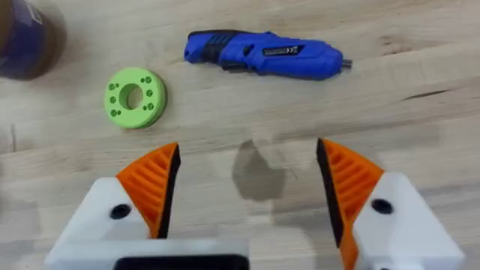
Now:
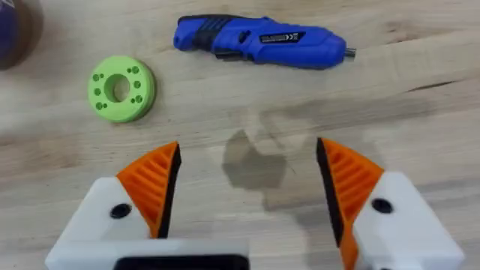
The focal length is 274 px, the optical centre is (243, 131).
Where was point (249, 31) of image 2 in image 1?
[253, 45]
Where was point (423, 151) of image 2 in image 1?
[420, 157]
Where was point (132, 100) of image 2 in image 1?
[144, 108]
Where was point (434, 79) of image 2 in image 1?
[429, 89]
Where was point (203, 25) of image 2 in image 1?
[211, 40]
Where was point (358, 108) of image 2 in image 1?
[356, 115]
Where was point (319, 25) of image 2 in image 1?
[318, 38]
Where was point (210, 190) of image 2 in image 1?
[215, 194]
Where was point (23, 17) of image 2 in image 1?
[49, 33]
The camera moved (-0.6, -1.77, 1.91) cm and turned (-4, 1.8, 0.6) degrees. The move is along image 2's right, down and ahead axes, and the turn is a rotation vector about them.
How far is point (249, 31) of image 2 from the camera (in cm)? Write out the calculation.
Same point in image 1: (253, 45)
Lens distortion: small
Corrected for the turn = (253, 45) rotated by (4, -1.8, -0.6) degrees = (244, 23)
Parallax in y = 23 − 31 = -8 px, too small to triangulate
Estimated depth ≈ 31.3 cm
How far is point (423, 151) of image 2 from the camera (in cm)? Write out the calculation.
Same point in image 1: (420, 157)
Lens distortion: small
Corrected for the turn = (420, 157) rotated by (4, -1.8, -0.6) degrees = (408, 136)
Parallax in x = 408 − 423 = -15 px
Pixels from centre = 408 − 243 = 165 px
Depth = (focal length × move right − pixels from centre × move ahead) / parallax = (274 × (-0.6) − 165 × 1.91) / (-15) = (-164.4 − 315.15) / (-15) = -479.55 / (-15) = 32.0 cm
